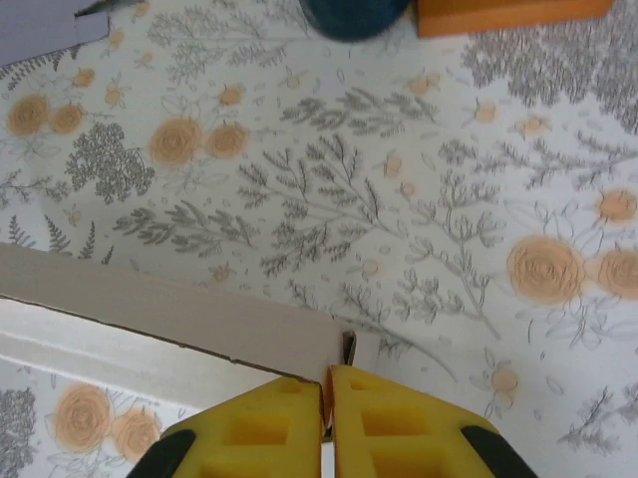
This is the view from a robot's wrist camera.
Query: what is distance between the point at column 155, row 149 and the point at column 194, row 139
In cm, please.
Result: 3 cm
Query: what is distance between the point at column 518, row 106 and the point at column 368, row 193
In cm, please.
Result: 11 cm
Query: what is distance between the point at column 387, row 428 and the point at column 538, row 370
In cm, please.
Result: 17 cm
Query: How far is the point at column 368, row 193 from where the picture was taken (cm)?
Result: 25 cm
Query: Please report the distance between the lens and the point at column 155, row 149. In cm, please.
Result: 29 cm
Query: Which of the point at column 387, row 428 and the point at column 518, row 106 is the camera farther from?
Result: the point at column 518, row 106
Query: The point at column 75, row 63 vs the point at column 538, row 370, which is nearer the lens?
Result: the point at column 538, row 370
